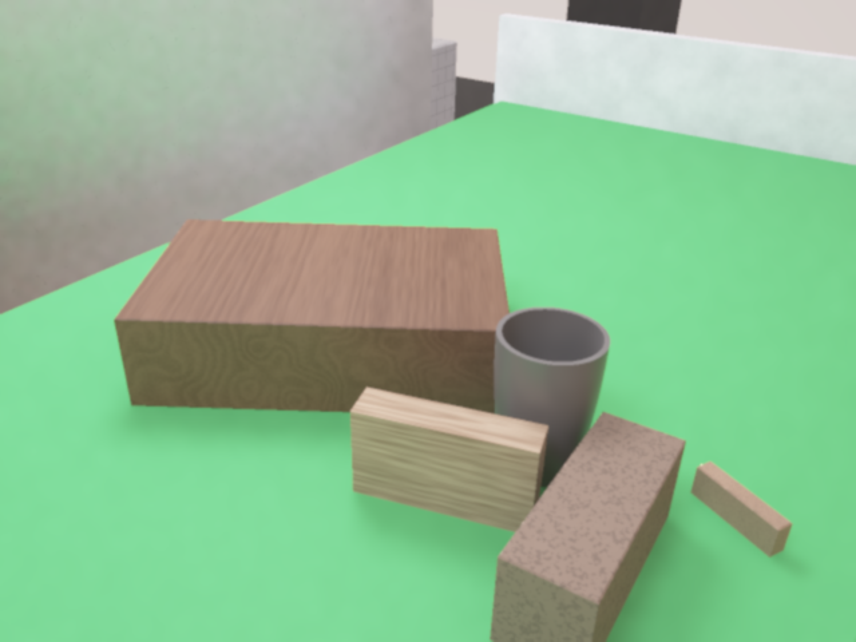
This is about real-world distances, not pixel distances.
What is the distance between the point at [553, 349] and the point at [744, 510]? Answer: 5.1in
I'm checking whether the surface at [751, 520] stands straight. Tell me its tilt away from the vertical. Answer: 0 deg
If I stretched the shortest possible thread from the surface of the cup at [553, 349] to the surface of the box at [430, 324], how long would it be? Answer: 0.6in
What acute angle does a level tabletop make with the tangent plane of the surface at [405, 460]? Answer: 90 deg
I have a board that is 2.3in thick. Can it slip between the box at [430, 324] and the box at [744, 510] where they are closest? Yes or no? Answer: yes
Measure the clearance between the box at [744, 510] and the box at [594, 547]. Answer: 1.0in
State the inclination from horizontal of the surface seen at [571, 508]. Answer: 0 deg
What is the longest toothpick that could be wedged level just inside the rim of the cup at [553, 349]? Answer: 2.1in
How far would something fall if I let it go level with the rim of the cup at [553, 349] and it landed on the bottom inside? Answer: 3.3in
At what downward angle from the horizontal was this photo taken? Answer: 30 deg
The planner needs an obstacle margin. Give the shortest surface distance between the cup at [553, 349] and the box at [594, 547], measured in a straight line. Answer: 0.2in
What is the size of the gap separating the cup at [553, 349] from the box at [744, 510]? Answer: 2.3in
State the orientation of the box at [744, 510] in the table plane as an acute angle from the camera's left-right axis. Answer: 60 deg
